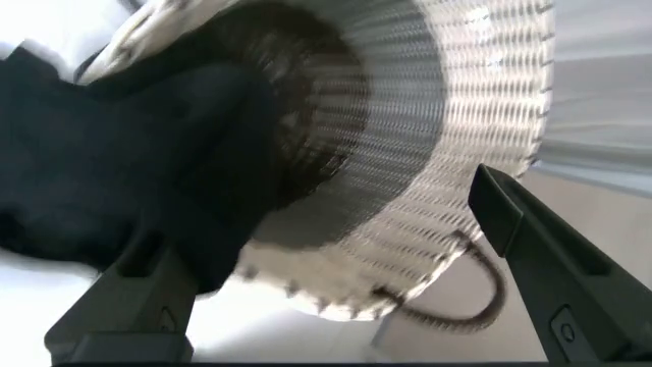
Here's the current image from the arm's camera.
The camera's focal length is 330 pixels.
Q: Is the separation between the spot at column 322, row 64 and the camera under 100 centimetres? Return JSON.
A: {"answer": true}
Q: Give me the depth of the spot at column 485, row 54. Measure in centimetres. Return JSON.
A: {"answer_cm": 45.6}
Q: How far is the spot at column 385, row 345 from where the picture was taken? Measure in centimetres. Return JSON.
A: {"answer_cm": 103.7}
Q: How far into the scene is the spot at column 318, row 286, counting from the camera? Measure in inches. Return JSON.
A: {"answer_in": 10.7}
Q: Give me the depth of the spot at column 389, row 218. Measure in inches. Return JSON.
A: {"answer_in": 17.9}
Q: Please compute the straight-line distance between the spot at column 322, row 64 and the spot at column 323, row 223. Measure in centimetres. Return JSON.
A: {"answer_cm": 32.1}
